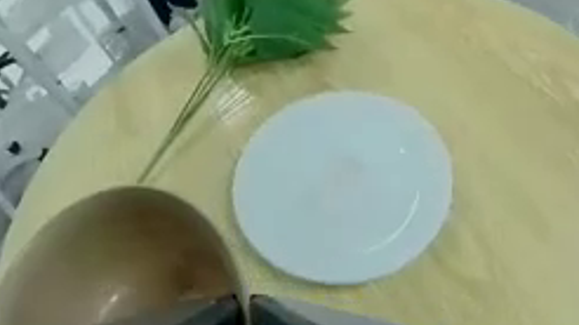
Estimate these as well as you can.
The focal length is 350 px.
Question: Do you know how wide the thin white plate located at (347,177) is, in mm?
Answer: ~149 millimeters.

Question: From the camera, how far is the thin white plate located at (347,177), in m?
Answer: ~0.236 meters.

